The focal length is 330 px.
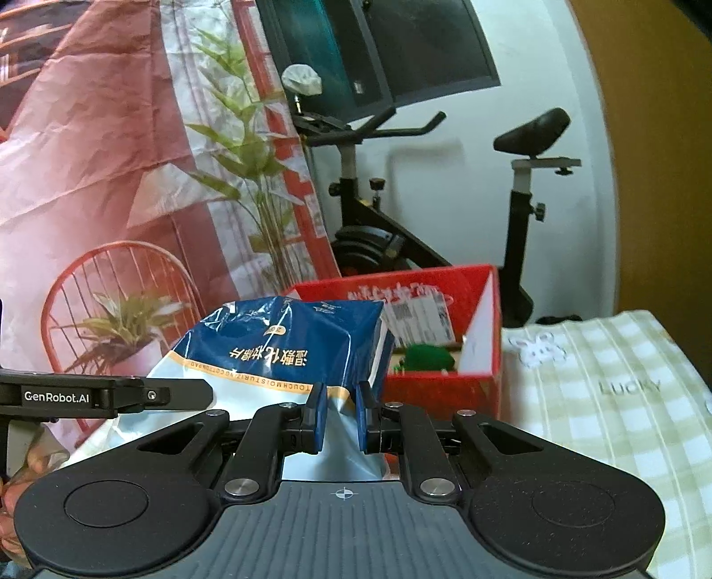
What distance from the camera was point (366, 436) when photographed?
0.091 meters

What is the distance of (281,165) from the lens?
95.1 cm

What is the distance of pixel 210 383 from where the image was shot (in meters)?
0.168

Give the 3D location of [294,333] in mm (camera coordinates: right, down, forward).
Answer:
(-24, 11, 172)

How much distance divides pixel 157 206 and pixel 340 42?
132.0cm

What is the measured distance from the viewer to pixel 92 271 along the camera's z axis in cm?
56.6

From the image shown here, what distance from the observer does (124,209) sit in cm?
61.1

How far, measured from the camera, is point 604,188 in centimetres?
68.1

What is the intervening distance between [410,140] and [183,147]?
0.863 metres

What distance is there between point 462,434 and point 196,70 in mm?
1026

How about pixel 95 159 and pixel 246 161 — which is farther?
pixel 246 161

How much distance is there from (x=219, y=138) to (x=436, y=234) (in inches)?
35.38

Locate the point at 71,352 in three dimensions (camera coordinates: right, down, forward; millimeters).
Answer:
(-575, 88, 533)

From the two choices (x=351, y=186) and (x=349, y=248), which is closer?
(x=351, y=186)

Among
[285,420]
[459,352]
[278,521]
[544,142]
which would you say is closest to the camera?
[278,521]

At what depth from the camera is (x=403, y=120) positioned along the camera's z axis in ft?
3.765

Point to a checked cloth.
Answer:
[623,400]

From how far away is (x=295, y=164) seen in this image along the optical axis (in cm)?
99.4
